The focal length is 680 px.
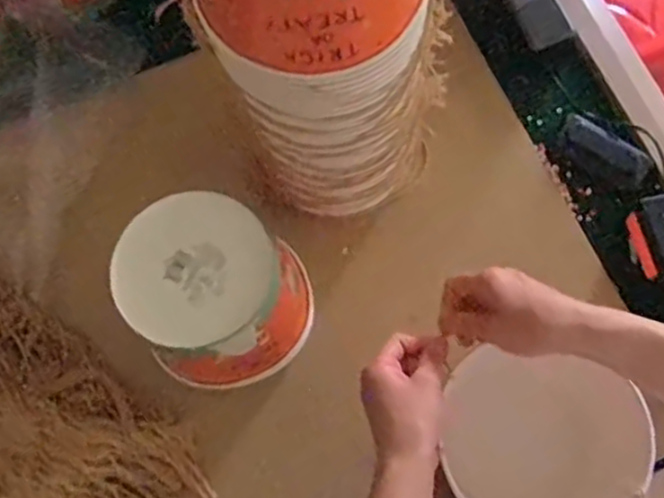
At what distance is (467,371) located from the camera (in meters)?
0.65

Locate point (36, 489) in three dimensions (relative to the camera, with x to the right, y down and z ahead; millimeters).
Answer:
(-254, 207, 598)

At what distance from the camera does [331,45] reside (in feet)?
1.41

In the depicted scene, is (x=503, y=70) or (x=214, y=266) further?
(x=503, y=70)

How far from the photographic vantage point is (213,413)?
642 mm

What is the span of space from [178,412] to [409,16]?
16.06 inches

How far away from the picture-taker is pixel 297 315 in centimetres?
67.3

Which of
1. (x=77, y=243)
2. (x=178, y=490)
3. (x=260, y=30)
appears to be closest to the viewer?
(x=260, y=30)

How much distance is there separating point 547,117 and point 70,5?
52.3cm

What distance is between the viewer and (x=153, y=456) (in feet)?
2.05

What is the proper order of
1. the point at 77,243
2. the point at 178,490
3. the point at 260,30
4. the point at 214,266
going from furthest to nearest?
the point at 77,243, the point at 178,490, the point at 214,266, the point at 260,30

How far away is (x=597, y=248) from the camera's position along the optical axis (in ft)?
2.25

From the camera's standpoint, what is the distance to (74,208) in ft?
2.37

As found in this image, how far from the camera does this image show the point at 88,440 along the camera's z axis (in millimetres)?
614

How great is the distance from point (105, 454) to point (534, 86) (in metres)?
0.57

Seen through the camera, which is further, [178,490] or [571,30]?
[571,30]

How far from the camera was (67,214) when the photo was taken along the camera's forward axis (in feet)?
2.36

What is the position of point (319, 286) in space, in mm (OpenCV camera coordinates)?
(-12, 37, 682)

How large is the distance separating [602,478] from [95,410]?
0.47 m

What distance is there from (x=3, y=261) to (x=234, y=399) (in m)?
0.28

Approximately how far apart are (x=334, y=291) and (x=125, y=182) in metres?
0.25

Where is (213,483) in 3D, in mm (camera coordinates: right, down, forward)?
(-109, 216, 631)

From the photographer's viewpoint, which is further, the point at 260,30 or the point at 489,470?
the point at 489,470
